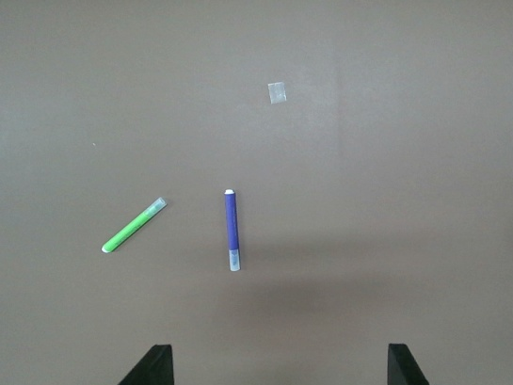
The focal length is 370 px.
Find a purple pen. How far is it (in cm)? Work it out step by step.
Position in the image: (232, 230)
Edges: (229, 189), (235, 270)
Size in the image = √((235 − 229)² + (270 − 189)²) = 81 px
Actual size ≈ 13.3 cm
Depth = focal length × actual size / size in the image = 370 × 13.3 / 81 = 60.8 cm
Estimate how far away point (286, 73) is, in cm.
55.3
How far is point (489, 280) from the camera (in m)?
0.597
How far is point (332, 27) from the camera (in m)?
0.540
